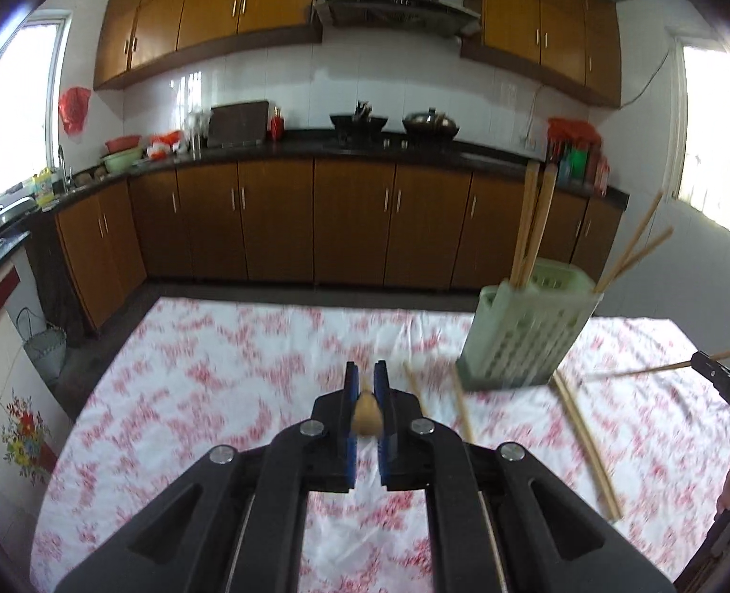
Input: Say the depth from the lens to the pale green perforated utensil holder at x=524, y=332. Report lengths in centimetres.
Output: approx. 24.7 cm
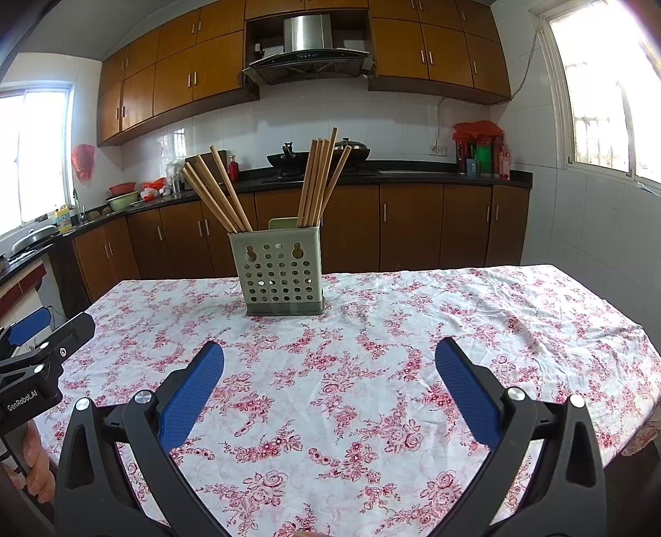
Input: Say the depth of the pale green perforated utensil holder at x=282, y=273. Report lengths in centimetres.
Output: approx. 35.7 cm
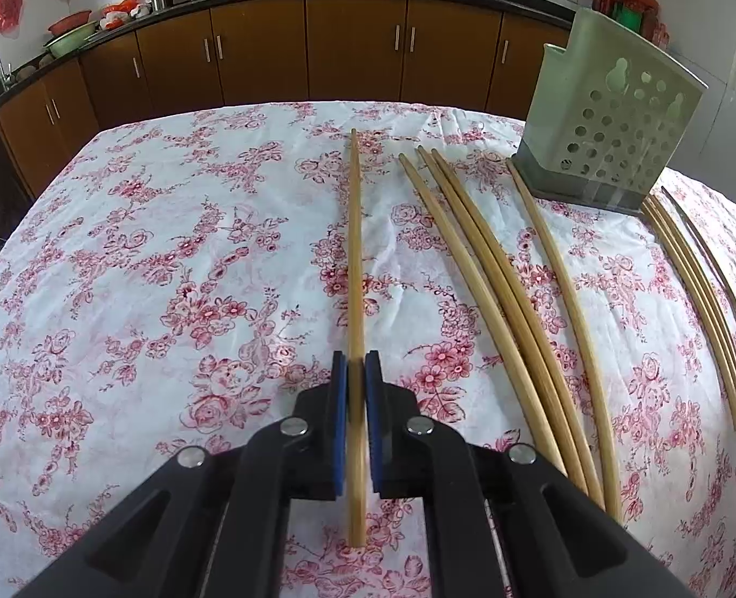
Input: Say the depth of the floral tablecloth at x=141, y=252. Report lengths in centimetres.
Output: approx. 15.3 cm
